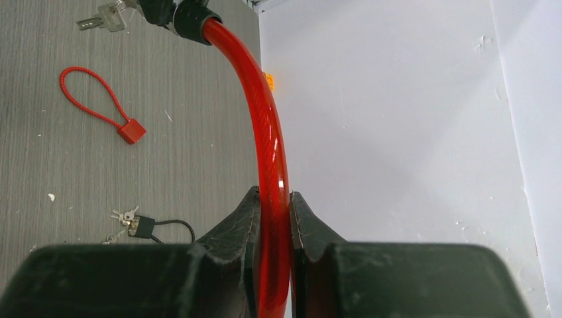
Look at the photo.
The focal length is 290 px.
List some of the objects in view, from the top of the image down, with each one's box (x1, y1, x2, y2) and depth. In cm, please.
orange plastic object: [203, 19, 292, 318]; 10.9 cm
red cable padlock: [60, 66, 146, 144]; 47.2 cm
orange plastic object: [117, 119, 146, 144]; 47.2 cm
black cable padlock: [128, 215, 195, 244]; 46.0 cm

